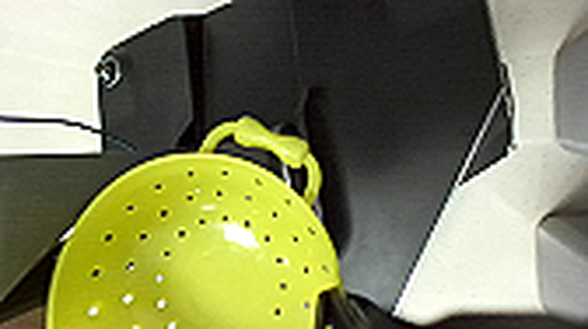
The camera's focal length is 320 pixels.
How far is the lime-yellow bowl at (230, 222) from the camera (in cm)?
15.7
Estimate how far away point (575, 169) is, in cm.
55.2
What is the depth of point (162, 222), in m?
0.160
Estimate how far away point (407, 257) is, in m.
0.362
